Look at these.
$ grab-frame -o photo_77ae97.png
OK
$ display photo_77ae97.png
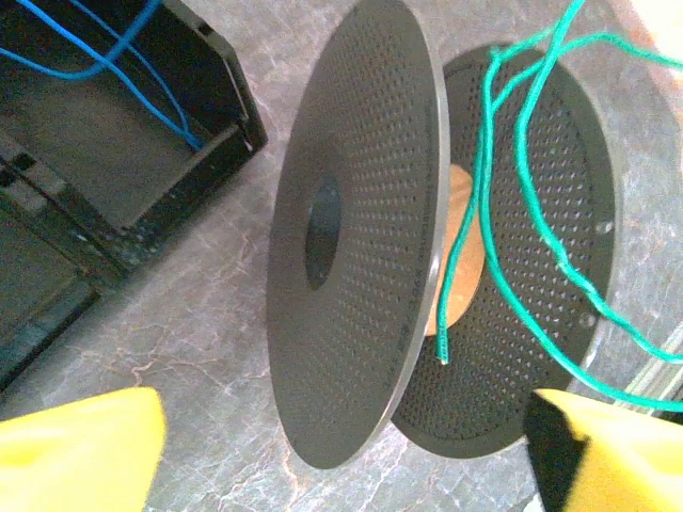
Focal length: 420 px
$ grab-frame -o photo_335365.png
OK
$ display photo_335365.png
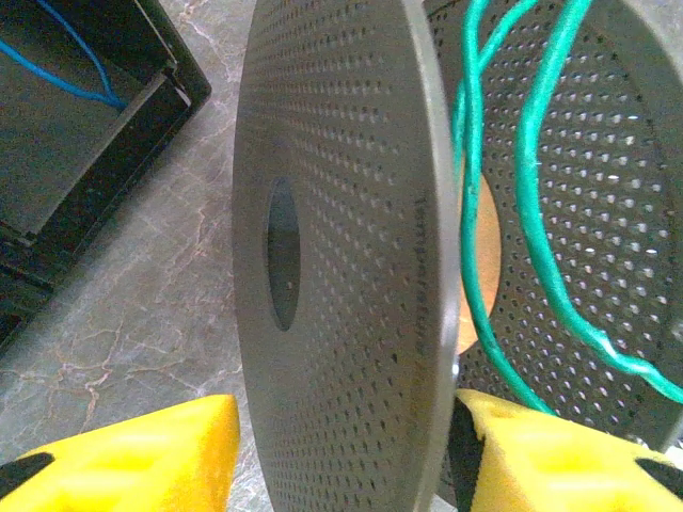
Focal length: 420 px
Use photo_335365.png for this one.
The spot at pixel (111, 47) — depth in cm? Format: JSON {"result_cm": 20.7}
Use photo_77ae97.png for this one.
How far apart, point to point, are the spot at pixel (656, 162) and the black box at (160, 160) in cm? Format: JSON {"result_cm": 54.0}
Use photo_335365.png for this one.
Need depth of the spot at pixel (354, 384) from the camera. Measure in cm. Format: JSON {"result_cm": 8.6}
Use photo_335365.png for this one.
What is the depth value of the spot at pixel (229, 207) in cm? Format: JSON {"result_cm": 24.2}
